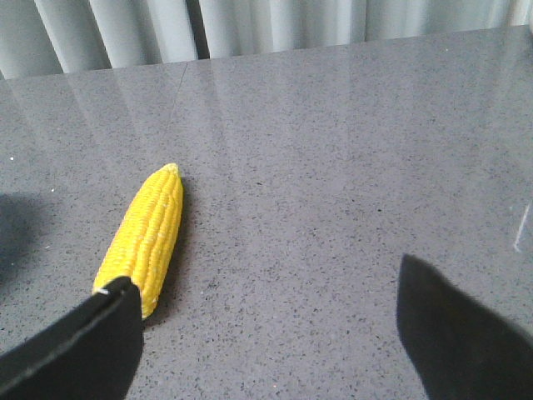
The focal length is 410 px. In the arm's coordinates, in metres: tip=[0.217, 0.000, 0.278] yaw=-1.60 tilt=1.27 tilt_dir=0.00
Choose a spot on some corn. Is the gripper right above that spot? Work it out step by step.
Corn: at (139, 252)
Spot straight below the gripper: below the image
Error right in the image ≈ -0.113 m
Error up in the image ≈ 0.143 m
Image right, in the arm's axes = (cos(yaw), sin(yaw)) = (cos(-1.60), sin(-1.60)) = (-0.029, -1.000)
Image up, in the arm's axes = (-sin(yaw), cos(yaw)) = (1.000, -0.029)
Move = error right · image right + error up · image up = -0.113 · (-0.029, -1.000) + 0.143 · (1.000, -0.029) = (0.146, 0.109) m
Goal = tip + move = (0.217, 0.000) + (0.146, 0.109) = (0.363, 0.109) m
Distance to move = √(0.146² + 0.109²) = 0.182 m
Lined up (within 0.02 m)? 0.182 ≥ 0.02, so no
